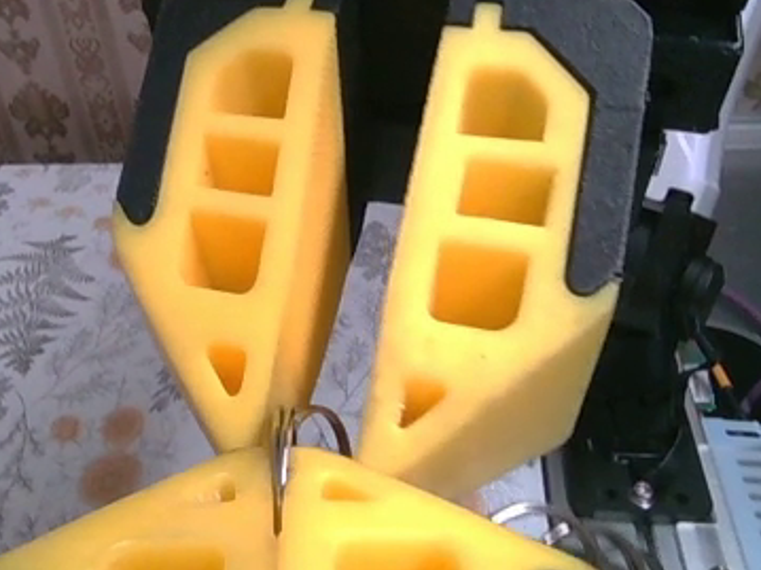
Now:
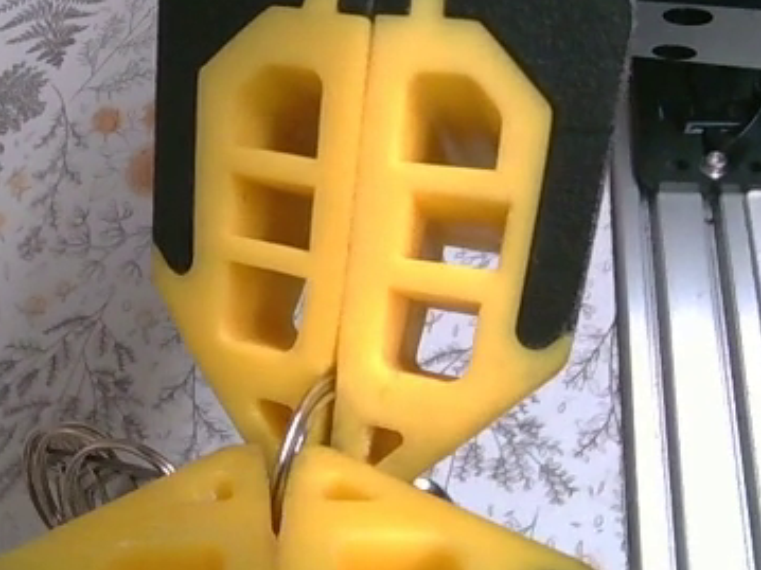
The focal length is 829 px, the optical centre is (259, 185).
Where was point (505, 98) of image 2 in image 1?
moved
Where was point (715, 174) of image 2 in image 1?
[644, 505]
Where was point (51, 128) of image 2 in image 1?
[10, 433]
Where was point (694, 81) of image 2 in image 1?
[617, 416]
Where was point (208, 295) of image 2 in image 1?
moved
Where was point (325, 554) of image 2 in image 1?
on the gripper
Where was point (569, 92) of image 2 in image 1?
moved
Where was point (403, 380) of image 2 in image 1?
moved
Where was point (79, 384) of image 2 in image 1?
out of view
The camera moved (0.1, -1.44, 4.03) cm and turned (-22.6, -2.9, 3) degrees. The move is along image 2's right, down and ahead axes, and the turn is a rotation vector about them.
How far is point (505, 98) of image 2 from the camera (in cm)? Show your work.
Same point in image 1: it moved, so can't triangulate
Estimated depth: about 8.6 cm
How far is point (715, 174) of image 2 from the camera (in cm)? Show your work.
Same point in image 1: (644, 505)
Lens distortion: small
Without the rotation = (644, 505) rotated by (22.6, 2.9, -3) degrees = (677, 146)
Shift in x = 677 - 715 = -38 px
Pixels from centre = 677 - 259 = 418 px
Depth = (focal length * move right - pixels from centre * move ahead) / shift = (829 * 0.1 - 418 * 4.03) / (-38) = (82.9 - 1684.54) / (-38) = -1601.64 / (-38) = 42.1 cm
